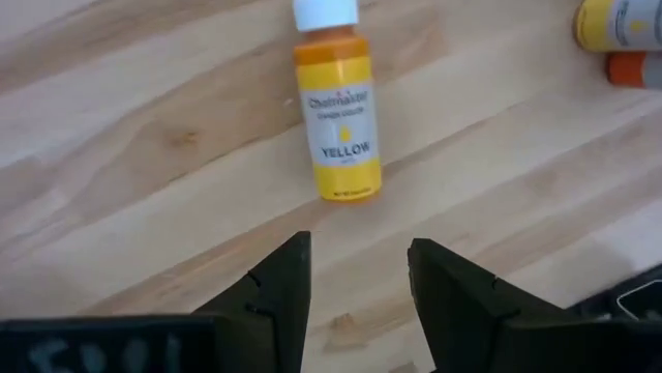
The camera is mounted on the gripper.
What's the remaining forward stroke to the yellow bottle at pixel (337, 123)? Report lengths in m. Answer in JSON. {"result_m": 0.052}
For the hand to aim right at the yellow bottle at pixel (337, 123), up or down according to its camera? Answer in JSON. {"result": "up"}
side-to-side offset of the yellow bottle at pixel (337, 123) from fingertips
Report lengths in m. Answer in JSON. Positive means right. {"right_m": -0.009}
